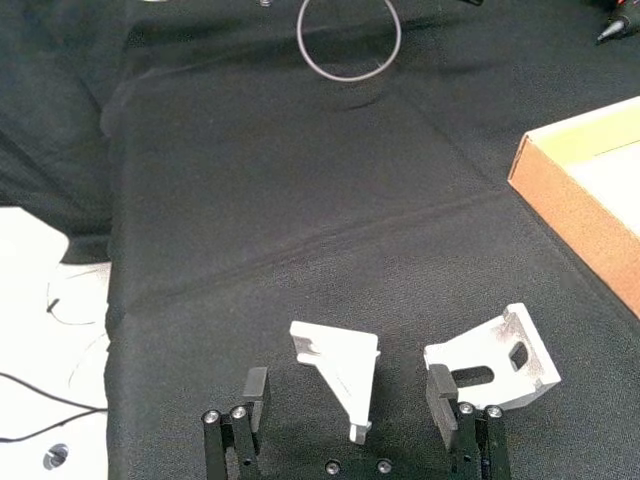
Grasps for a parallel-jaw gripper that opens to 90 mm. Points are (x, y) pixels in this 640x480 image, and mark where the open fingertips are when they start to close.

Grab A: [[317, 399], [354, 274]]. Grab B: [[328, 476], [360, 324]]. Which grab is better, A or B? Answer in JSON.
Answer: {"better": "B", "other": "slips"}

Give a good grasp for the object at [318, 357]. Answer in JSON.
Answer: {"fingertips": [[298, 395], [400, 378]]}

